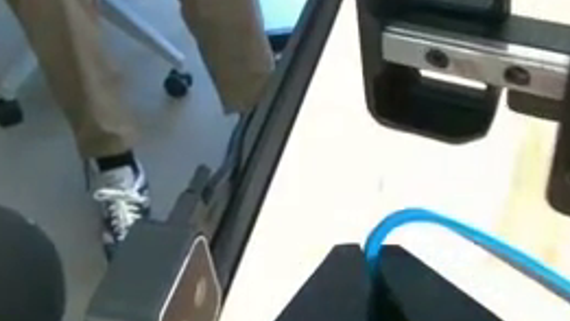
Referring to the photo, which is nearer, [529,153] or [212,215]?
[212,215]

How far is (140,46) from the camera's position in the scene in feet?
5.777

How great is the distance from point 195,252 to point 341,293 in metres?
0.164

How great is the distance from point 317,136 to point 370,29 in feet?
0.605

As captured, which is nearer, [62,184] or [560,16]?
[560,16]

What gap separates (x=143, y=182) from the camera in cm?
132.2

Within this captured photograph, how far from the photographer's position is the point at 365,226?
31.7cm

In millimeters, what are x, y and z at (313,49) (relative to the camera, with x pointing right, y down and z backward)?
(17, -66, -415)

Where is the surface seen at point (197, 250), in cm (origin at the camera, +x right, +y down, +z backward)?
(-3.0, 3.1, -24.6)

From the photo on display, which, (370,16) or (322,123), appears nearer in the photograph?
(370,16)

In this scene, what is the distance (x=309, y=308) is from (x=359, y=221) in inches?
9.45

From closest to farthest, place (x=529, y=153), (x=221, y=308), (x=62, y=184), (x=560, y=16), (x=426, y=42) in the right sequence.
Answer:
(x=426, y=42) < (x=221, y=308) < (x=529, y=153) < (x=560, y=16) < (x=62, y=184)

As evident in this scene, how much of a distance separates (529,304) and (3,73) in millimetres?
1653

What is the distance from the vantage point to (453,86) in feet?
0.625

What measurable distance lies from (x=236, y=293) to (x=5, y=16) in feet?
5.950

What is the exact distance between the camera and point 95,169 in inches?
51.01

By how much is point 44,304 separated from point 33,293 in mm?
16

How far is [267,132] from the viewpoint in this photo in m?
0.363

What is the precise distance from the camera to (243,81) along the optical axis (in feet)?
4.787

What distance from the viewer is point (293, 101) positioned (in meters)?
0.380

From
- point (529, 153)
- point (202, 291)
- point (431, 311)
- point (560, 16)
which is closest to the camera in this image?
point (431, 311)

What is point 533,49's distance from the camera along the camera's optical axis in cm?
15.8

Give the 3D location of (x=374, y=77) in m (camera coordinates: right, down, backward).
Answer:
(0.024, -0.022, -0.187)
